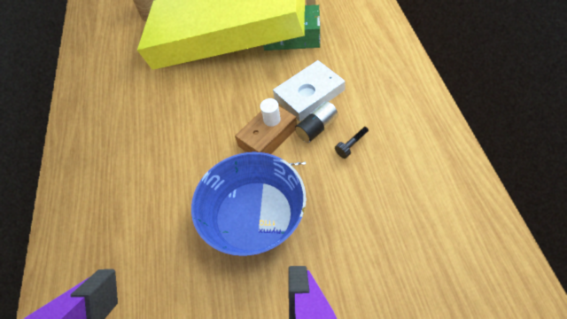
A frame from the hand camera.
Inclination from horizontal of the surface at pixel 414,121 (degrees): 0°
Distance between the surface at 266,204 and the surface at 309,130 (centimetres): 10.1 centimetres
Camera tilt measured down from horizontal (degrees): 56°
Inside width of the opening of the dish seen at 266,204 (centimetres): 11.2 centimetres
